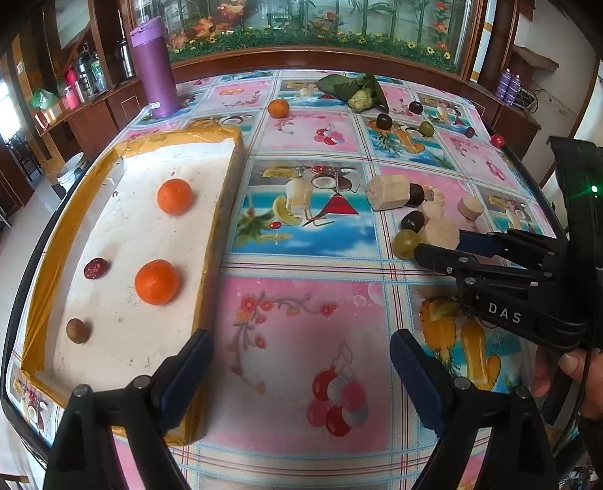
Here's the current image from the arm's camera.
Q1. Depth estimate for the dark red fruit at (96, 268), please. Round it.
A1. 7 inches.

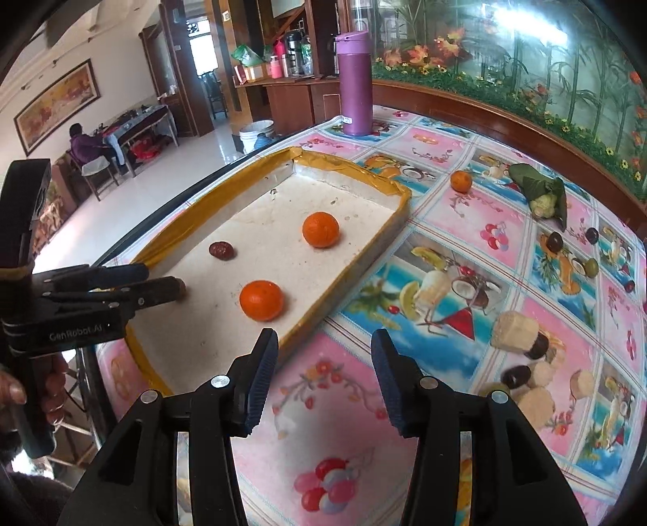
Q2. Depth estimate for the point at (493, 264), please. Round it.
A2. 8 inches.

